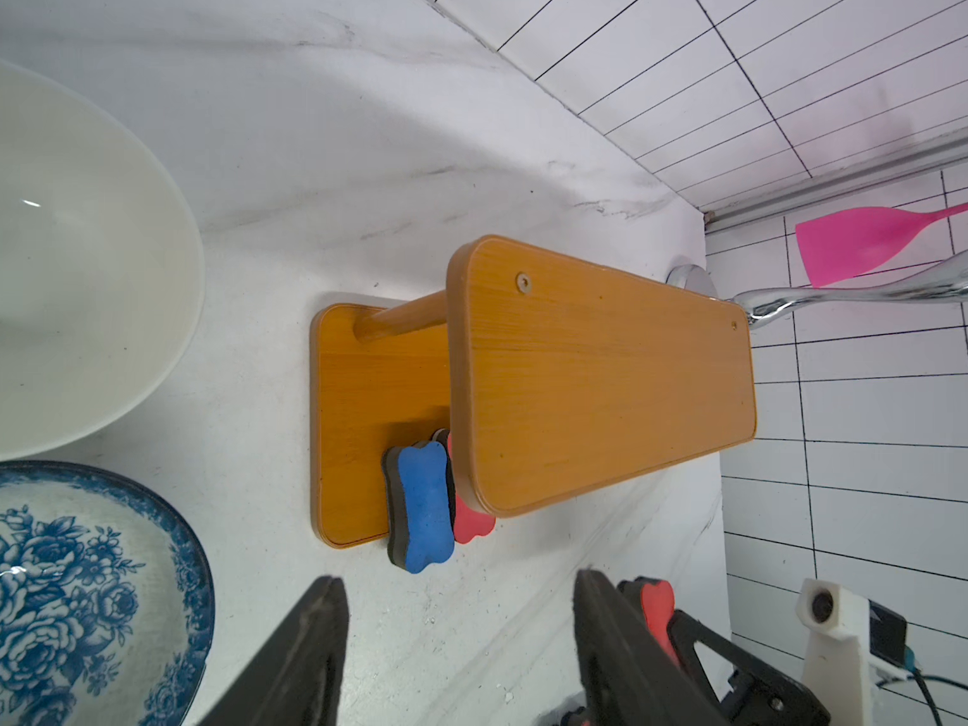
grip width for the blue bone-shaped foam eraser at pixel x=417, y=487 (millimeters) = 38
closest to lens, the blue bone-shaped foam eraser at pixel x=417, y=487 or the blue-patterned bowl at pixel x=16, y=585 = blue-patterned bowl
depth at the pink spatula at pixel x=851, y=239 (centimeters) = 52
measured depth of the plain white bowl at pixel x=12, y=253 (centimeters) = 18
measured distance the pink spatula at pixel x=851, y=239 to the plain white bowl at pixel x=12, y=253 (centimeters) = 76
